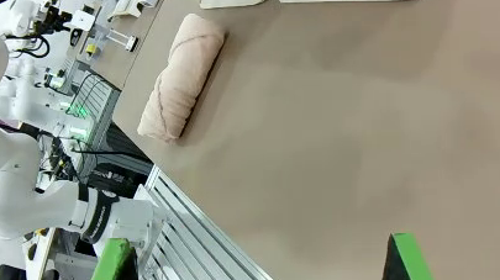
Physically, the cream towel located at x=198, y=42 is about 20.7 centimeters in length.
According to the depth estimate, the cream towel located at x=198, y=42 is 68.8 centimeters from the camera.
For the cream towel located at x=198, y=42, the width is 7.3 centimeters.
